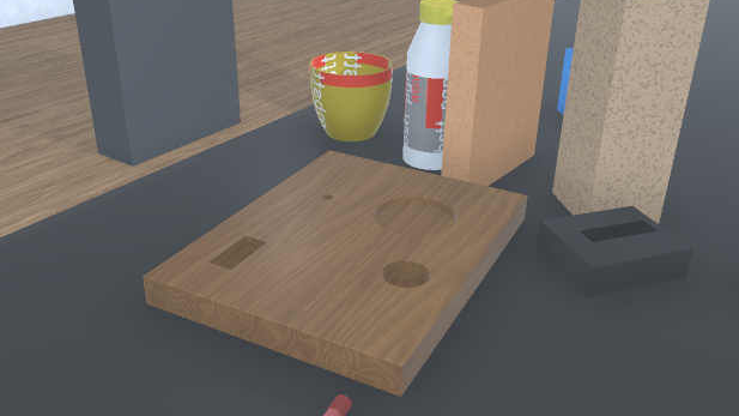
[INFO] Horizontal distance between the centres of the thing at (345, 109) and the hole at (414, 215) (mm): 196 millimetres
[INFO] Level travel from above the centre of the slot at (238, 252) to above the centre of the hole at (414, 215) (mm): 116 millimetres
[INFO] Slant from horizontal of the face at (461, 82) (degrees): 90°
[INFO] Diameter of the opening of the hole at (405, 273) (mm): 28 millimetres
